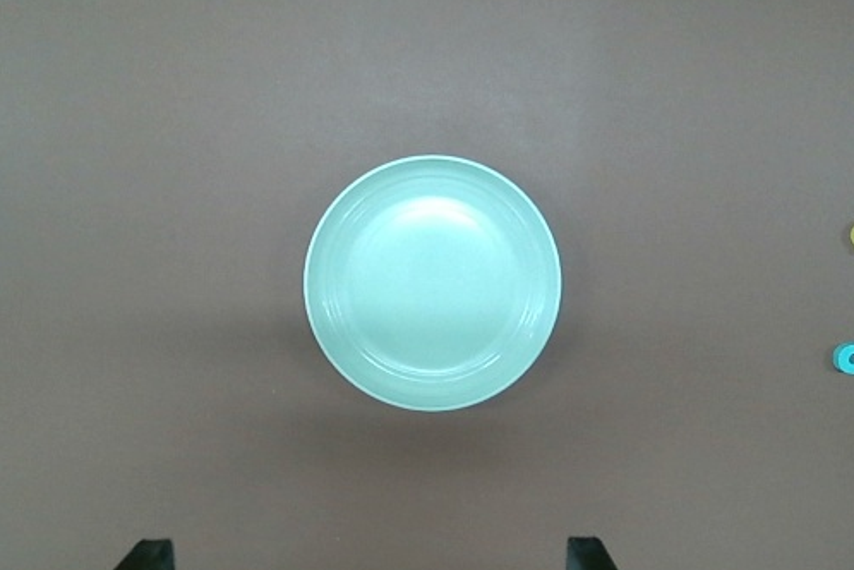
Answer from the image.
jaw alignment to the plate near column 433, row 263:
25 mm to the right / 60 mm up
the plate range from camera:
529 mm
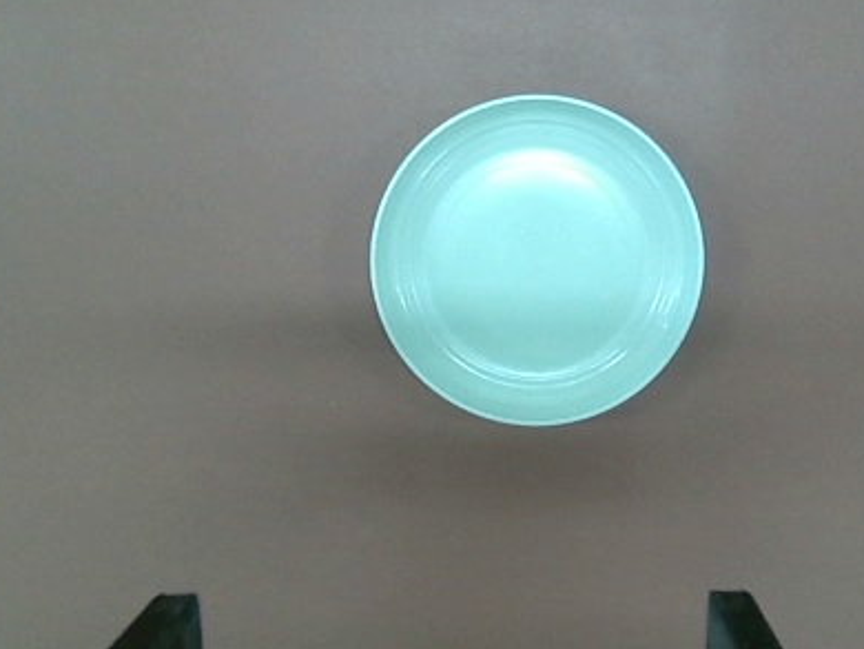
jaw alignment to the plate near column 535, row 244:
25 mm to the right / 56 mm up
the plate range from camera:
528 mm
